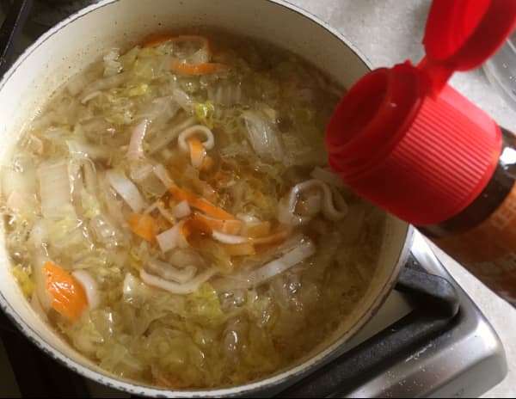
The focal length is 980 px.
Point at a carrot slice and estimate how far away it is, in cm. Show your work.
Location: (199, 203)
Edges: (169, 188), (233, 218)
Apparent size = √((233 - 169)² + (218 - 188)²) = 71 px
True size ≈ 4.0 cm
Depth = focal length · true size / apparent size = 980 · 4.0 / 71 = 55.2 cm
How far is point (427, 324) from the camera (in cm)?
51.5
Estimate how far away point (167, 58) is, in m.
0.60
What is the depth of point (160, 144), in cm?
57.8
